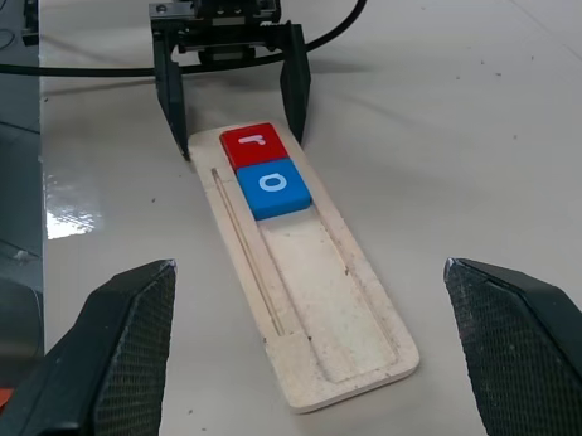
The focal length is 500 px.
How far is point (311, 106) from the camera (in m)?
0.315
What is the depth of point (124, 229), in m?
0.252
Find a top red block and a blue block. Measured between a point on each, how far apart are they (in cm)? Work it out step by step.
Top red block: at (253, 144), depth ≈ 28.1 cm
Blue block: at (273, 187), depth ≈ 26.1 cm
Gap across the image ≈ 2.8 cm
Depth gap = 28.1 - 26.1 = 2.0 cm
Distance = √(gap across the image² + depth gap²) = √(2.8² + 2.0²) = 3.4 cm
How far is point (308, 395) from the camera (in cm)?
19.8
